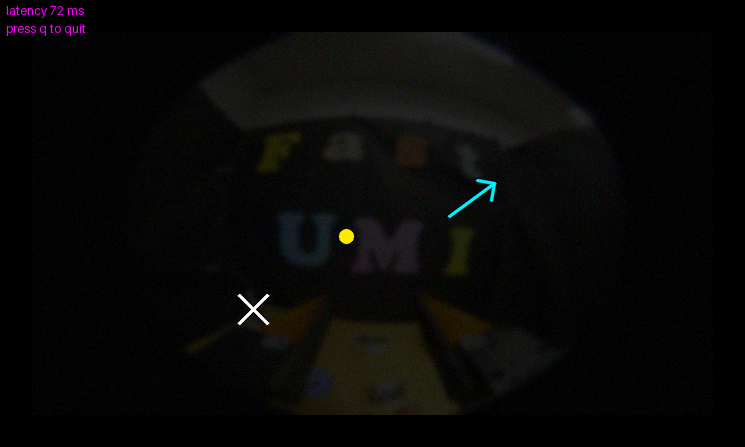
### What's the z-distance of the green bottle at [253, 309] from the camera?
582 millimeters

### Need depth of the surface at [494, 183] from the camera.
849 millimeters

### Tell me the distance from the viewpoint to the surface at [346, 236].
838 millimeters

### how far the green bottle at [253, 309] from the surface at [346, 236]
632 millimeters

